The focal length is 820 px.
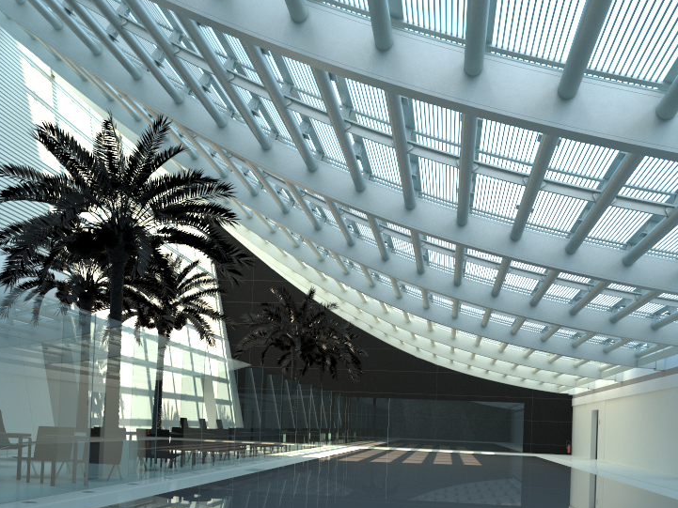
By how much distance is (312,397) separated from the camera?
3186 centimetres

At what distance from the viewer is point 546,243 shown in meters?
14.5

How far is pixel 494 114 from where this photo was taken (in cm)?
868

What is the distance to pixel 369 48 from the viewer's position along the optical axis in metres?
8.95

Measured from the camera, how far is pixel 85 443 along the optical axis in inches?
462

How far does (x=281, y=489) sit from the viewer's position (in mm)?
13664

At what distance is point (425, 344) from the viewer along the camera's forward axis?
38524mm

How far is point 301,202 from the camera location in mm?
18870

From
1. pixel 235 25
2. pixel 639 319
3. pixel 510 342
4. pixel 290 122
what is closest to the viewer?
pixel 235 25

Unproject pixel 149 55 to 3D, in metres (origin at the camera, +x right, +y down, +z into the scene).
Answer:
(-3.12, -3.19, 14.15)

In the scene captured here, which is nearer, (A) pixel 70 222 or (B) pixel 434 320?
(A) pixel 70 222

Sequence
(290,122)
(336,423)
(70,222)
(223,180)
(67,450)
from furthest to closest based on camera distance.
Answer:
(336,423), (223,180), (70,222), (290,122), (67,450)

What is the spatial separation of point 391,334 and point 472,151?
92.8 ft

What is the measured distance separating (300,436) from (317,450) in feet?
13.7

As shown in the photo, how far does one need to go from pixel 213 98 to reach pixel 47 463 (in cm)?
775

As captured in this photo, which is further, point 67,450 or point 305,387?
point 305,387

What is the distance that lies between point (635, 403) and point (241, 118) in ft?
64.7

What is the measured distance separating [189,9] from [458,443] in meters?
36.3

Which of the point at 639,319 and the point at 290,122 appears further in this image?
the point at 639,319

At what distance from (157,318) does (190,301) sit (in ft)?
7.76

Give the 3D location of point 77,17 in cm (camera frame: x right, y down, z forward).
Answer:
(-492, -437, 1628)

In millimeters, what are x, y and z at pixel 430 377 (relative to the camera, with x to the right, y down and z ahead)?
(5017, 6780, 44680)

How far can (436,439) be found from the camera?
140ft
